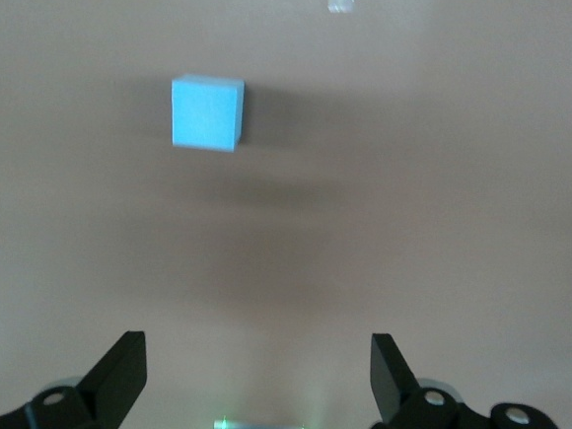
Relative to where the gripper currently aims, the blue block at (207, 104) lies 6.2 centimetres to the left and 13.2 centimetres up.
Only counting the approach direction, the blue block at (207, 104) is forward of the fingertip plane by 20.9 centimetres.
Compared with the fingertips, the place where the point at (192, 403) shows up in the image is lower.
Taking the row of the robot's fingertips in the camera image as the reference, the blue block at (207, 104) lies above it.
